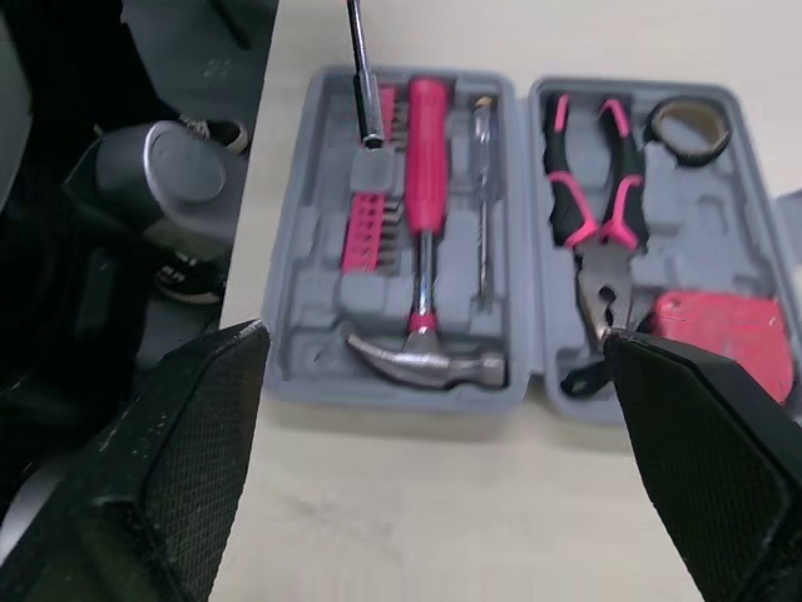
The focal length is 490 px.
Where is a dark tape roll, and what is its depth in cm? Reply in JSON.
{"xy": [697, 113], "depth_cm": 27.9}
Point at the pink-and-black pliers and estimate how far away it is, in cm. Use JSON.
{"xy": [605, 245], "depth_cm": 24.4}
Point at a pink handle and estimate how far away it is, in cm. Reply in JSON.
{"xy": [427, 163], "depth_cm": 26.1}
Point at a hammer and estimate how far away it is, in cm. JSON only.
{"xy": [421, 364], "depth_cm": 21.8}
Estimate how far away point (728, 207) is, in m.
0.257
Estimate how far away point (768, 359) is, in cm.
21.5
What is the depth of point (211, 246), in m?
0.385
